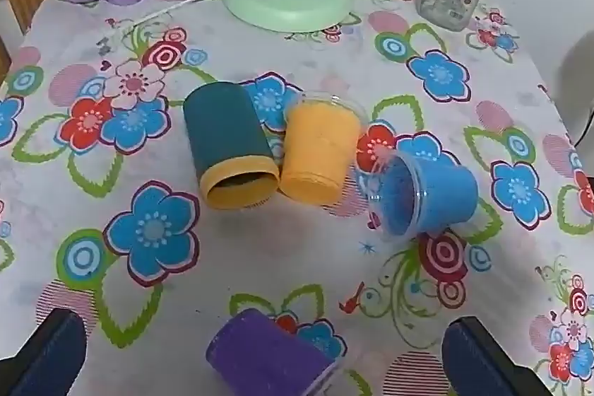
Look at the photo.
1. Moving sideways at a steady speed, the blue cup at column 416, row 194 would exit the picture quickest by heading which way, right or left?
right
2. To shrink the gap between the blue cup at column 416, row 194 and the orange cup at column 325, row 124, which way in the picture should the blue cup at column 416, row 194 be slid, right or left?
left
